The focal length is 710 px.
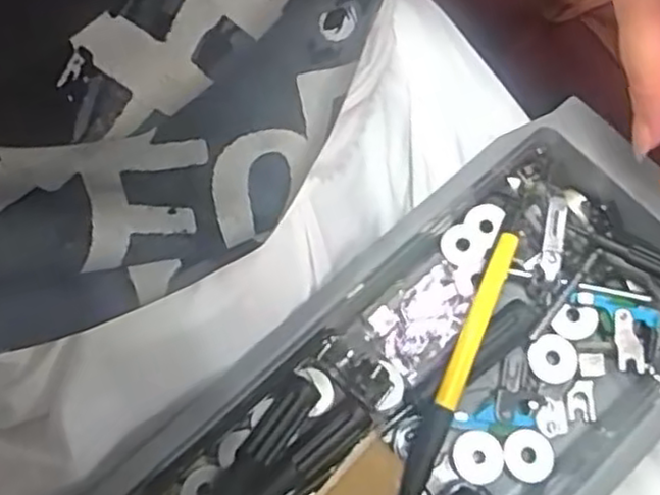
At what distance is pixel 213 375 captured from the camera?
11.93 inches

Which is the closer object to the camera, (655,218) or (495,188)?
(655,218)

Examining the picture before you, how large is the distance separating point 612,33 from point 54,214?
434 millimetres

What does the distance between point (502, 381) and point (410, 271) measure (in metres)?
0.062

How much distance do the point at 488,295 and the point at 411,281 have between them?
35mm

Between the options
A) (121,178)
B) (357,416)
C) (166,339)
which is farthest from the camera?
(357,416)

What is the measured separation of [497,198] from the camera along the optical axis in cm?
34.2

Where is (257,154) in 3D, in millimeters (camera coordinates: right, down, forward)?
(-25, -32, 241)

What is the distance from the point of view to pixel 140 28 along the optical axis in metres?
0.179

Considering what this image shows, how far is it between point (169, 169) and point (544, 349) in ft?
0.618

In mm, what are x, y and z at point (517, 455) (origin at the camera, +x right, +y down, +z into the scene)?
(78, 86, 315)

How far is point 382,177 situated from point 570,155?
0.283ft

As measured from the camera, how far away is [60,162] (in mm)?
209

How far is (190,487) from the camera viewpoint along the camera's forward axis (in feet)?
1.005

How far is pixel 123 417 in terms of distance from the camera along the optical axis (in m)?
0.292

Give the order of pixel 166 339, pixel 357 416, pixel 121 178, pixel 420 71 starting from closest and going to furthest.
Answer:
pixel 121 178 < pixel 166 339 < pixel 357 416 < pixel 420 71

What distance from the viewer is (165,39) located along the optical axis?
18.3 cm

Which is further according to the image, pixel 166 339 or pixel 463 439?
pixel 463 439

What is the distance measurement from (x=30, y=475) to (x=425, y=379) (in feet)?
0.543

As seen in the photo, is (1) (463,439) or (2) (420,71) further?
(2) (420,71)

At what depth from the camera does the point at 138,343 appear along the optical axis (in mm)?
279

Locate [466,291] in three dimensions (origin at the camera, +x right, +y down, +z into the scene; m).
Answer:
(0.062, 0.019, 0.331)

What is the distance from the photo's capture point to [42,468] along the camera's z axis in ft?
0.943
